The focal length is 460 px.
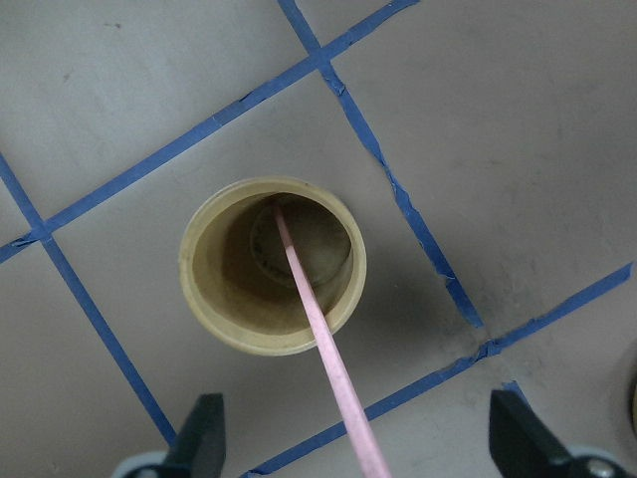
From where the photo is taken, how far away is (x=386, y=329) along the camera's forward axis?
13.09 inches

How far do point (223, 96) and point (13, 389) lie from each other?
0.28 meters

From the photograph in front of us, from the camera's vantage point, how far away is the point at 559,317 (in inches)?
12.78

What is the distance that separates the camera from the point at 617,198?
0.31 m

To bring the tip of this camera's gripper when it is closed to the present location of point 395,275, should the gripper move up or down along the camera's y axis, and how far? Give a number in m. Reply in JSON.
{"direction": "up", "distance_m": 0.032}

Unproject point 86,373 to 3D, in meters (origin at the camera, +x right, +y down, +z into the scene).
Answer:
(-0.181, 0.105, 0.349)

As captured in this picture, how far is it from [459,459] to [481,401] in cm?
4.7

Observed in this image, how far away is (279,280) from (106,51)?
0.20m

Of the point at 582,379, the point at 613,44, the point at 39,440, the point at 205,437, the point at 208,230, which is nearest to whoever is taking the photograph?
the point at 205,437

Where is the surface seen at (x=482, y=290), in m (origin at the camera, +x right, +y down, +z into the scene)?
(0.112, 0.039, 0.326)

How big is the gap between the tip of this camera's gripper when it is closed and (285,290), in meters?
0.16

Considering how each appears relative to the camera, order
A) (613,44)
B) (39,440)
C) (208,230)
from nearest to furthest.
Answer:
(208,230) → (613,44) → (39,440)

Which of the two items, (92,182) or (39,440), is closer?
(92,182)

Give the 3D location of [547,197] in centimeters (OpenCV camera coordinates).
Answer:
(15.4, -2.6, 31.7)

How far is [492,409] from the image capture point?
145 mm

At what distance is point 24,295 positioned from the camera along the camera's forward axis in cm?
34.6

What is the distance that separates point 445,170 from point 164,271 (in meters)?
0.21

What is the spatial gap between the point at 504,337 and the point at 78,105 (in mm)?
348

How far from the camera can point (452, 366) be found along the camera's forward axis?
1.091 ft

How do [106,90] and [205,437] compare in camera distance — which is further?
[106,90]

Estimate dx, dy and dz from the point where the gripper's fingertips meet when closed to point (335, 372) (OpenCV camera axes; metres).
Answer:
(-0.006, -0.008, 0.015)

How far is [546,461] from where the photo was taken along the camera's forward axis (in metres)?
0.11

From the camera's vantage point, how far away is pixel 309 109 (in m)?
0.32

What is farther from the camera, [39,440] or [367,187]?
[39,440]

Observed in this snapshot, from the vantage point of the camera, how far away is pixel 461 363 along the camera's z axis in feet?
1.09

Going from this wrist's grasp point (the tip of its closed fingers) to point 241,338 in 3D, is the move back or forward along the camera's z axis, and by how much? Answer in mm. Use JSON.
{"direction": "forward", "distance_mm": 49}

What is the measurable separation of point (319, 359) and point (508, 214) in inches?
6.67
